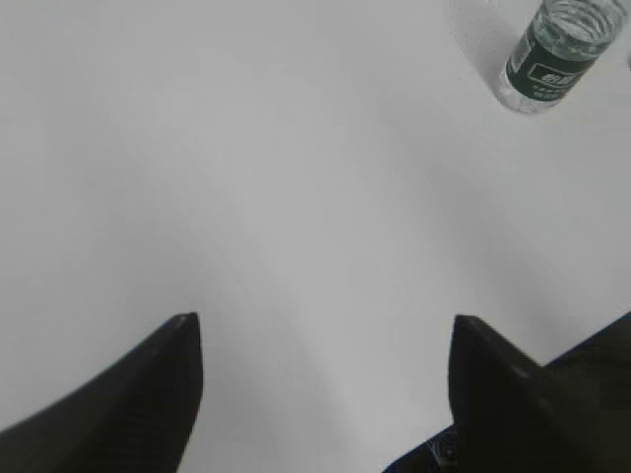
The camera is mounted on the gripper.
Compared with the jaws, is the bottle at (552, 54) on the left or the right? Right for the bottle at (552, 54).
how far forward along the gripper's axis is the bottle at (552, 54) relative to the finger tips The bottle at (552, 54) is 28.9 centimetres ahead.
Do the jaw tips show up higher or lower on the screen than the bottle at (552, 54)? The jaw tips are lower in the 2D image.
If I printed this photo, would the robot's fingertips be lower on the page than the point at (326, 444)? No.
